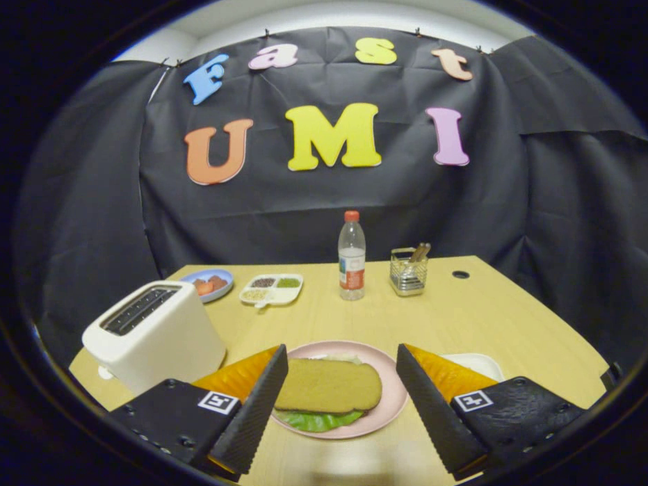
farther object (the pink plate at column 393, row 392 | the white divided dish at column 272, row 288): The white divided dish
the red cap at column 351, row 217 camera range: 48.5 cm
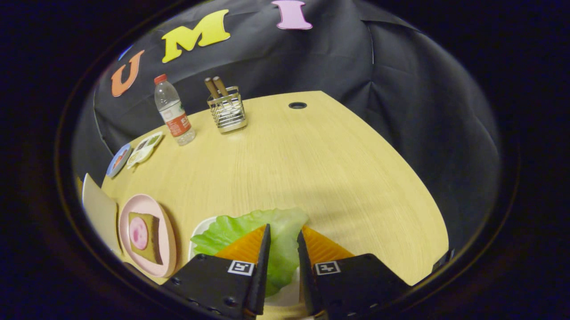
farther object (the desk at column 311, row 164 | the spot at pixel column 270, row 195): The desk at column 311, row 164
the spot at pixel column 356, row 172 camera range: 21.6 cm
